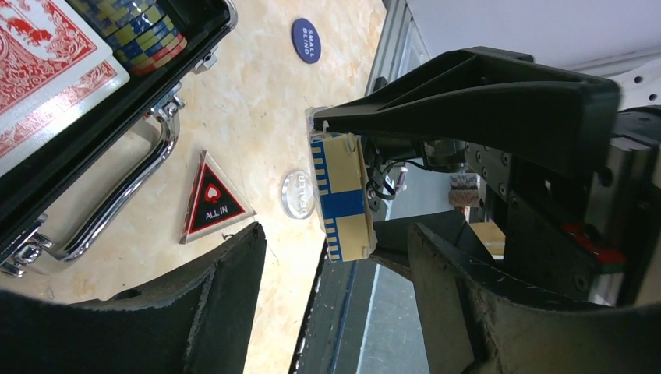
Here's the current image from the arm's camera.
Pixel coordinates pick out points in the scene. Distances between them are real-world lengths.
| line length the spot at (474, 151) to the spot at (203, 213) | 19 centimeters |
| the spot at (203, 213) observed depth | 25 centimeters |
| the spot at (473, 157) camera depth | 18 centimeters |
